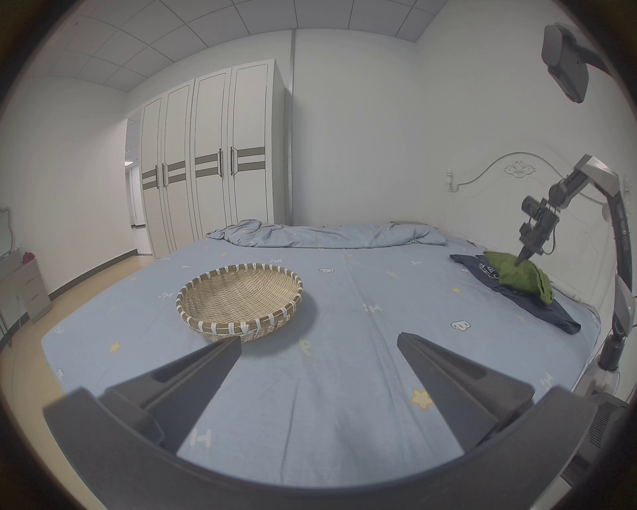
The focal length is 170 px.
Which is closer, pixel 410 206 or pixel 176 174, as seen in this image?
pixel 176 174

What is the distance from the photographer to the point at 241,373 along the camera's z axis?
0.23 metres

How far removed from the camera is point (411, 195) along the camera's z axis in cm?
179.1

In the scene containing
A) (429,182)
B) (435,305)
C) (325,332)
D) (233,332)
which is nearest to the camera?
(233,332)

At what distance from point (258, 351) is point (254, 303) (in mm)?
161

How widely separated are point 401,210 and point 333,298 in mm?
1789

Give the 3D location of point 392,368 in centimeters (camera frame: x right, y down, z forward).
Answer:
(12.6, 19.3, 24.8)

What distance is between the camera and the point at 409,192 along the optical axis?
178.0 cm

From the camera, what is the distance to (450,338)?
0.29m

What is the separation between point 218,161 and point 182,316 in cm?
145.6

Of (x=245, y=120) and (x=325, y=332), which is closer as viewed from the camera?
(x=325, y=332)

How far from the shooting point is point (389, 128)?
5.055ft

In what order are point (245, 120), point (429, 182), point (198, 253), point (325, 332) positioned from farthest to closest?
point (429, 182)
point (245, 120)
point (198, 253)
point (325, 332)

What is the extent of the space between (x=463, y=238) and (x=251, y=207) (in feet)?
5.75

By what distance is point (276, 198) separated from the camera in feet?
4.79

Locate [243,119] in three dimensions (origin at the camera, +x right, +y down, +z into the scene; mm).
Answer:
(-614, -1106, 1100)

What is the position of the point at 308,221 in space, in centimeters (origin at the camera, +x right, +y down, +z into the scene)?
(-10.9, -37.2, 190.0)

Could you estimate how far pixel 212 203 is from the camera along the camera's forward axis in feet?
4.39

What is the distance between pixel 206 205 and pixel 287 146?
998 millimetres

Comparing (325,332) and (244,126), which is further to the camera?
(244,126)

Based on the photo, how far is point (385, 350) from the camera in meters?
0.28

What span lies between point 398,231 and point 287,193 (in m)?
1.26

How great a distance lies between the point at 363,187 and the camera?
1.78m
